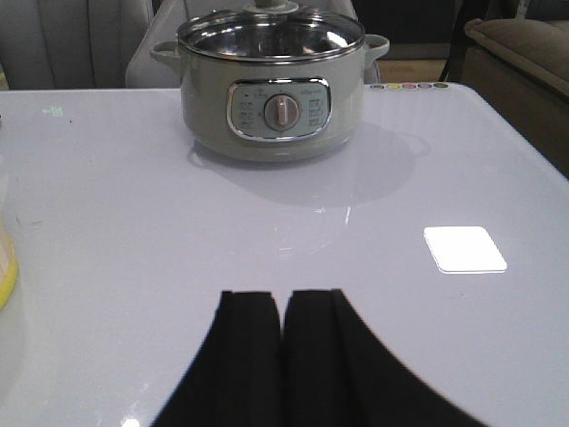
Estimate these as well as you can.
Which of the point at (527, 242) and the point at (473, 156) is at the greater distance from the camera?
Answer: The point at (473, 156), it's more distant.
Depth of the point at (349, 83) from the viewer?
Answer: About 566 mm from the camera.
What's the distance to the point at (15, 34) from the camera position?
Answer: Approximately 1344 mm.
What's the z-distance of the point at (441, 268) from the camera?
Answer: 444 mm from the camera.
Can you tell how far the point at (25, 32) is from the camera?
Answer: The point at (25, 32) sits about 1359 mm away.
